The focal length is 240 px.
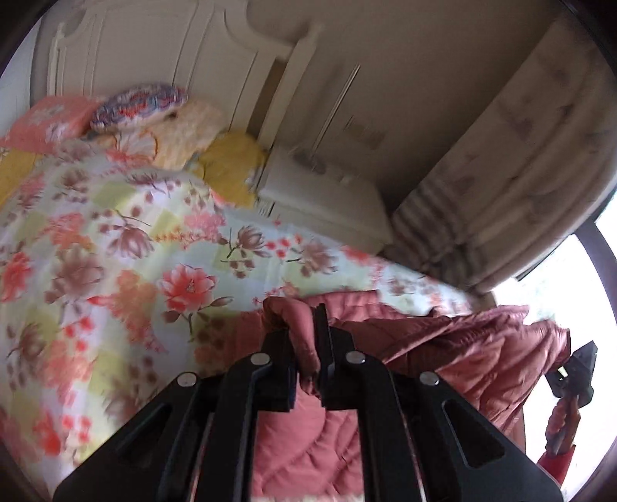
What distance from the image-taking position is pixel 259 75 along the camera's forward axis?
0.701 m

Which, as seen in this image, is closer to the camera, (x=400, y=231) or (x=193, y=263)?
(x=193, y=263)

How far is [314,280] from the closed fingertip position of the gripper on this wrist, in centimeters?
27.4

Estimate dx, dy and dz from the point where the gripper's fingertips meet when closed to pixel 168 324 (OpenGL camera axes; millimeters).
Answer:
(-178, -55, -130)

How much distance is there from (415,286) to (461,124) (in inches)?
33.48

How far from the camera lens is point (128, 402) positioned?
178mm

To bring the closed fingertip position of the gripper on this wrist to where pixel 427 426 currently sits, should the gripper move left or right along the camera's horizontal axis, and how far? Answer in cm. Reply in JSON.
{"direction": "right", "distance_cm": 3.5}

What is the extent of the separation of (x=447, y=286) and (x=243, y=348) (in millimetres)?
558

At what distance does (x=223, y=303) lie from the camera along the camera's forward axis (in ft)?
1.028

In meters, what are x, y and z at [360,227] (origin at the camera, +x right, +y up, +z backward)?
(0.187, 0.097, -0.822)

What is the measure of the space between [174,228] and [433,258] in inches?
33.57

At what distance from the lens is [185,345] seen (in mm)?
257

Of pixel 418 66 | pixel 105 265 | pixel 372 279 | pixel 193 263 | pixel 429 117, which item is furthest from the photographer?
pixel 429 117

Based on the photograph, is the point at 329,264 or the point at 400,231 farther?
the point at 400,231

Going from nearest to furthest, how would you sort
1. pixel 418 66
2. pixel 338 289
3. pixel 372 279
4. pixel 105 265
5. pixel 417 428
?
pixel 417 428, pixel 105 265, pixel 338 289, pixel 372 279, pixel 418 66

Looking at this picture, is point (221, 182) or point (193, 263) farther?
point (221, 182)

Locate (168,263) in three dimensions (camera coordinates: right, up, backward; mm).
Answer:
(-198, -12, -300)

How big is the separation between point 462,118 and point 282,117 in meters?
0.802

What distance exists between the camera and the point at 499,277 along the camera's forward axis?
52.7 centimetres

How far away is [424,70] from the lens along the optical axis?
0.661 meters

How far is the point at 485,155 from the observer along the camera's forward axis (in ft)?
2.072

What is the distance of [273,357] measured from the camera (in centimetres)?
8.4

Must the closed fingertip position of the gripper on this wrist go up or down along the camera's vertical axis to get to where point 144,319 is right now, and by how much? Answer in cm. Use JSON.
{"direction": "down", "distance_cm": 4.8}

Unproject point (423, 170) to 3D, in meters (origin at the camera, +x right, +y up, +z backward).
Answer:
(0.569, 0.411, -1.019)

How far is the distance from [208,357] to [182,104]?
0.844 m

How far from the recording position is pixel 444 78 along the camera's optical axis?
664 millimetres

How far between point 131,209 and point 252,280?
0.219 meters
